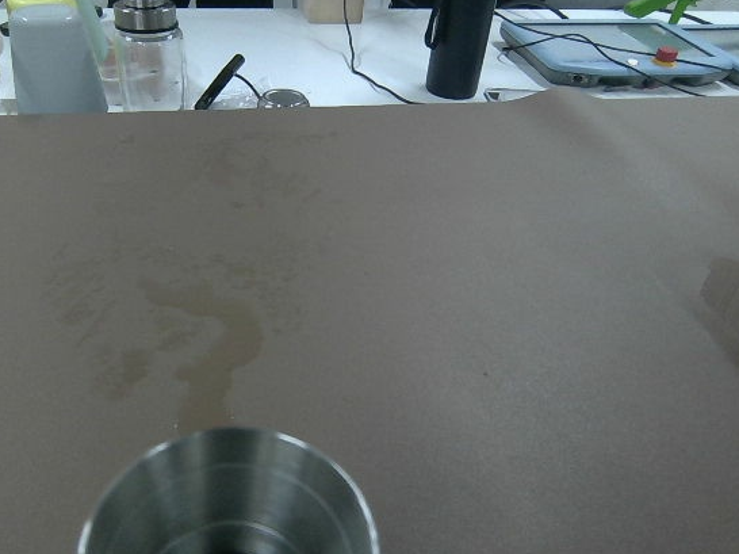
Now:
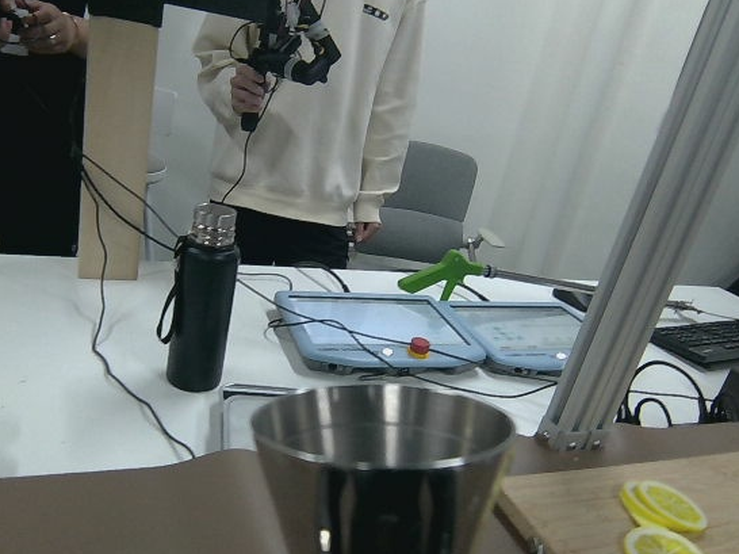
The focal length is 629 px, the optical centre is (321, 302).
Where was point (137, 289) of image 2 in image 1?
[365, 29]
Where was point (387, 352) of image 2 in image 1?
[633, 62]
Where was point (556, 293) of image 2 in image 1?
out of view
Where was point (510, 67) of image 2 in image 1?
out of view
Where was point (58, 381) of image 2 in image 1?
[337, 92]
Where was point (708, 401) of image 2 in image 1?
out of view
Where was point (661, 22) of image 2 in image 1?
out of view
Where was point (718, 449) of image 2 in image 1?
out of view
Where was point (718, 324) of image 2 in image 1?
out of view
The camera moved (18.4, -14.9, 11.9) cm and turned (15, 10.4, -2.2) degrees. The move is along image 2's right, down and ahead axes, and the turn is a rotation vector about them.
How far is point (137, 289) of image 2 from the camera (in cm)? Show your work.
Match in image 1: (365, 29)
Lens distortion: small
Without the rotation = (365, 29) rotated by (-15, -10.4, 2.2) degrees = (258, 208)
Parallax in x = 258 − 137 = 121 px
Pixels from centre = 258 − 321 = -63 px
Depth = (focal length × move right − pixels from centre × move ahead) ÷ parallax = (629 × 18.4 − (-63) × 11.9) ÷ 121 = (11573.6 − (-749.7)) ÷ 121 = 12323.3 ÷ 121 = 101.8 cm
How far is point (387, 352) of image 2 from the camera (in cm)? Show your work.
Match in image 1: (633, 62)
Lens distortion: small
Without the rotation = (633, 62) rotated by (-15, -10.4, 2.2) degrees = (493, 255)
Parallax in x = 493 − 387 = 106 px
Pixels from centre = 493 − 321 = 172 px
Depth = (focal length × move right − pixels from centre × move ahead) ÷ parallax = (629 × 18.4 − 172 × 11.9) ÷ 106 = (11573.6 − 2046.8) ÷ 106 = 9526.8 ÷ 106 = 89.9 cm
